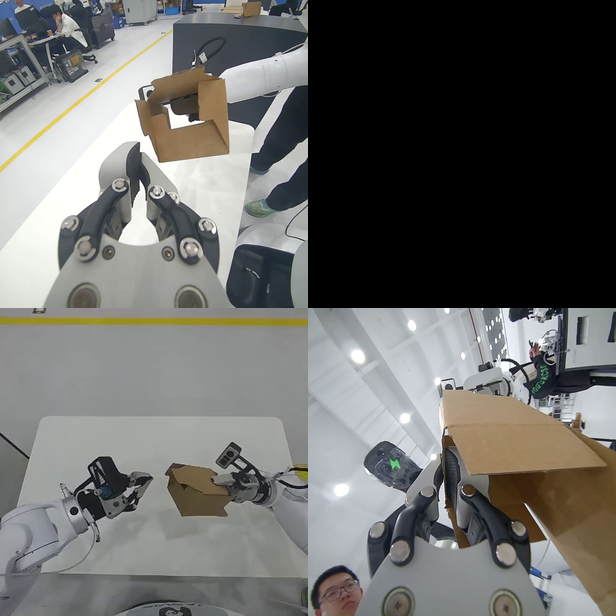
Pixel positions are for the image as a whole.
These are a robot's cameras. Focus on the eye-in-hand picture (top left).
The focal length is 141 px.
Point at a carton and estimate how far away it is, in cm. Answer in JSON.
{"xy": [189, 145], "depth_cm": 16.1}
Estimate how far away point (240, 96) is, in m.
0.320
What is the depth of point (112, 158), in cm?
10.7
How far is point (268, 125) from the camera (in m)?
1.384
